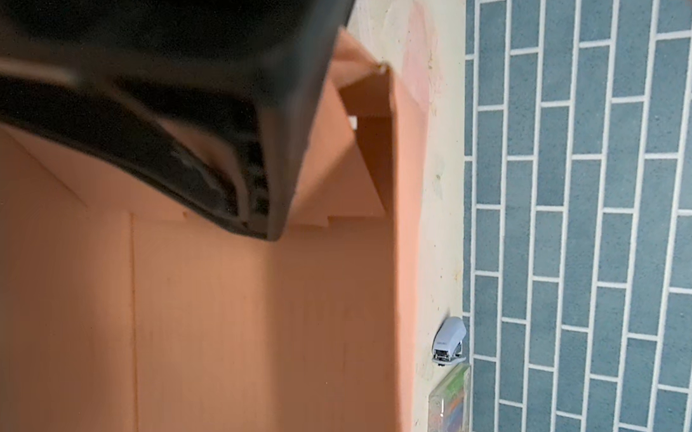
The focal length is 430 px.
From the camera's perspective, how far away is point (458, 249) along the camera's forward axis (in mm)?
561

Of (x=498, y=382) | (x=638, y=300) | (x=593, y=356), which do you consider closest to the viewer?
(x=638, y=300)

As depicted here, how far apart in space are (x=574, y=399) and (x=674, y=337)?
155mm

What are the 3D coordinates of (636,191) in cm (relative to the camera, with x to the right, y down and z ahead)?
(36.5, -2.9, 50.3)

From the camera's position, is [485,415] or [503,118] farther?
[485,415]

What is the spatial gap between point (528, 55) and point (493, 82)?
0.172 ft

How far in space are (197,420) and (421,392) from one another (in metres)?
0.344

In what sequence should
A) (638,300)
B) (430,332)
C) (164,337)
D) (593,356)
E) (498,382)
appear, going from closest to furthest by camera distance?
(164,337) → (430,332) → (638,300) → (593,356) → (498,382)

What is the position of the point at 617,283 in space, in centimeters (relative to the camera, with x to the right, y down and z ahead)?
(36.0, 8.4, 52.6)

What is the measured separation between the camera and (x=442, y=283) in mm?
497

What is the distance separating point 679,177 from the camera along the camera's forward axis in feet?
1.574

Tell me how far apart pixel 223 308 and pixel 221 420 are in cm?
3.4

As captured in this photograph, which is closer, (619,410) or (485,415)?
(619,410)

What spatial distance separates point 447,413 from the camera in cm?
47.7

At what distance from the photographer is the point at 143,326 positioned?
153mm

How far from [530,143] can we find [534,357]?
28.8 centimetres

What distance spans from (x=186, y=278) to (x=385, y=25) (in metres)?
0.259

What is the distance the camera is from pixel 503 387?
0.619m

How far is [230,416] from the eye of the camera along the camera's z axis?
0.455 ft

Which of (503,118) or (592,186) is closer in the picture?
(592,186)

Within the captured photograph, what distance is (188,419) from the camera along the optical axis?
0.146m

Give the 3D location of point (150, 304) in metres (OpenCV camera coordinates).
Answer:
(-0.065, 0.029, 0.152)

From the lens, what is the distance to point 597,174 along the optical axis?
20.60 inches
